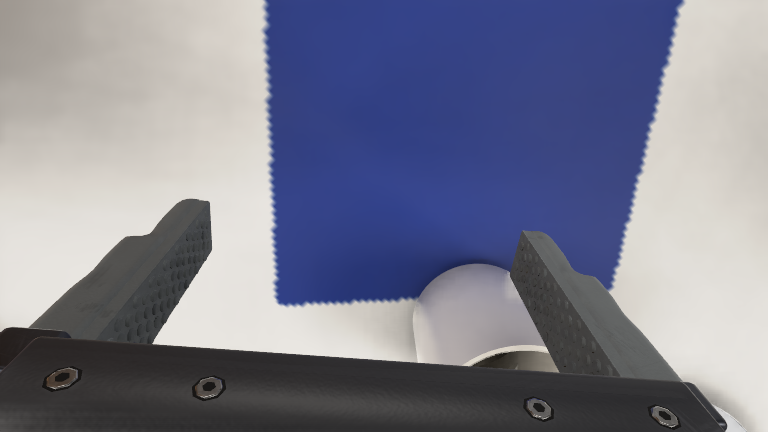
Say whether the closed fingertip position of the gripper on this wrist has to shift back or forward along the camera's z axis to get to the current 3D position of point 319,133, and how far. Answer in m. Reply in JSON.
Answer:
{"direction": "forward", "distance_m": 0.101}

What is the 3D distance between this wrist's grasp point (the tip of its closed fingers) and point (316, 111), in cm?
12.3

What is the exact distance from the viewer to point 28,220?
274mm

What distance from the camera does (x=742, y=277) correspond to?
0.308 meters

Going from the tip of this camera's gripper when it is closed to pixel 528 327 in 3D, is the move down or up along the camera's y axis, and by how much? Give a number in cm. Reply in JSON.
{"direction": "down", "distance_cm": 4.6}

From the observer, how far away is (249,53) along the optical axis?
9.77 inches

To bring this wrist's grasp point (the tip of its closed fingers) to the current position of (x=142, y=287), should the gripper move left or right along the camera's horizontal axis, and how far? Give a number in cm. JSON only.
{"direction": "left", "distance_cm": 5.3}

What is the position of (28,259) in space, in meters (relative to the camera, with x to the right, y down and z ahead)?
(-0.224, 0.027, 0.283)

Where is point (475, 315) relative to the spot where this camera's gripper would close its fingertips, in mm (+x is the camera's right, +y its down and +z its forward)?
(54, 44, 72)

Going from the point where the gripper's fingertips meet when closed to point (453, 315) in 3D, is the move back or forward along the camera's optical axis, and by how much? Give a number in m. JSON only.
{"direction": "forward", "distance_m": 0.082}

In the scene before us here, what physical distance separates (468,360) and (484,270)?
8.5 centimetres

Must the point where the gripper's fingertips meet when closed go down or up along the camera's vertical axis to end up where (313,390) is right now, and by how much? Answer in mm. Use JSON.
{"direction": "down", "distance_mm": 18}

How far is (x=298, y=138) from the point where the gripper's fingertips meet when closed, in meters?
0.123

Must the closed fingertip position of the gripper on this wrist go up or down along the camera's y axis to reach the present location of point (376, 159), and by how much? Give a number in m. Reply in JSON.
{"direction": "up", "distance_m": 0.043}

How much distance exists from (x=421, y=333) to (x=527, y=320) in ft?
0.214

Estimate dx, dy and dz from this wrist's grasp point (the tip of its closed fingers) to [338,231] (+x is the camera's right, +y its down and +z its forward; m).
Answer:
(-0.023, 0.001, 0.121)

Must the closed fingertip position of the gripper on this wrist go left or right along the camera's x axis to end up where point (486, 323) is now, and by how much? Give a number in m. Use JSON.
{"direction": "right", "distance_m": 0.058}

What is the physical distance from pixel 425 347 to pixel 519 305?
0.056m

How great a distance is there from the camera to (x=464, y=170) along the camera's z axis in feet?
0.902

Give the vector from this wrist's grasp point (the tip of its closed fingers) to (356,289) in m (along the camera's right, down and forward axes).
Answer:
(-0.012, 0.040, 0.136)
